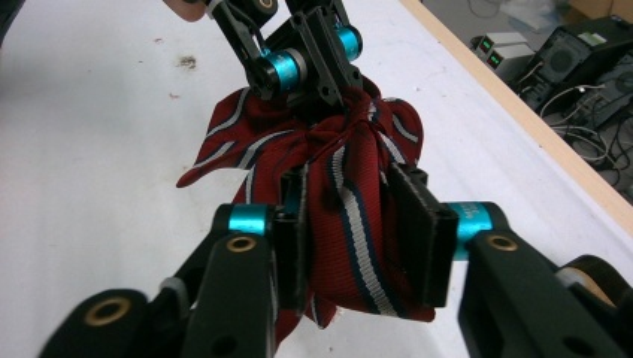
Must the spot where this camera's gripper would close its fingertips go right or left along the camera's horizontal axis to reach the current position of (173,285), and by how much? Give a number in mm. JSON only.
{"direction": "left", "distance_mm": 38}

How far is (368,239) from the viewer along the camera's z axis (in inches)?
3.68

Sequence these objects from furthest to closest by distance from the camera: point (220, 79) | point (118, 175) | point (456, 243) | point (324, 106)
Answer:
point (220, 79)
point (118, 175)
point (324, 106)
point (456, 243)

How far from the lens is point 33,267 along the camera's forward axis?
0.213m

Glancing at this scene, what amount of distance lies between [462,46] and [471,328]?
0.523m

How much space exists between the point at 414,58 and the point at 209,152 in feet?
1.148

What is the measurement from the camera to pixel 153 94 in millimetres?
317

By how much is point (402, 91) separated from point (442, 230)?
1.100 ft

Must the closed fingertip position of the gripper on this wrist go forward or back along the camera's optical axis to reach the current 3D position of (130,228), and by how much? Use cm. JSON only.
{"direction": "forward", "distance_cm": 12.5}

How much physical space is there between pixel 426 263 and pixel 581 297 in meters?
0.028

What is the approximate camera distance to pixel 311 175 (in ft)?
0.319

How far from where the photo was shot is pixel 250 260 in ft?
0.208

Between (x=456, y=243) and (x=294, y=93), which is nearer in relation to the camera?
(x=456, y=243)

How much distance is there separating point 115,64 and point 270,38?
29.1 cm

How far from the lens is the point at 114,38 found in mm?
358

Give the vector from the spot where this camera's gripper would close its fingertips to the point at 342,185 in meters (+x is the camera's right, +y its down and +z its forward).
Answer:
(-0.001, -0.004, -0.013)

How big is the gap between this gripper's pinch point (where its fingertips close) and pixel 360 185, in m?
0.013

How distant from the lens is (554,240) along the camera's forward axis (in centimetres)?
28.7

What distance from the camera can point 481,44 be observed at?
5.089 ft

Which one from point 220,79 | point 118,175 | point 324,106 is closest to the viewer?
point 324,106

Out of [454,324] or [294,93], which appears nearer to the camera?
[294,93]

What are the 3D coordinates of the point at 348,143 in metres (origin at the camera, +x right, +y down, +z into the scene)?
(0.011, -0.011, 0.108)

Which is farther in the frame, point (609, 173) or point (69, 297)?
point (609, 173)

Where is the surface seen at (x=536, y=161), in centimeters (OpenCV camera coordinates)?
(23.4, -1.7, 34.3)

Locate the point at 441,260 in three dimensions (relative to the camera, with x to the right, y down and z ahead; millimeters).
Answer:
(28, 19, 73)

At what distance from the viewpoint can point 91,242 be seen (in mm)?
228

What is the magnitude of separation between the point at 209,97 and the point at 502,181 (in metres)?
0.303
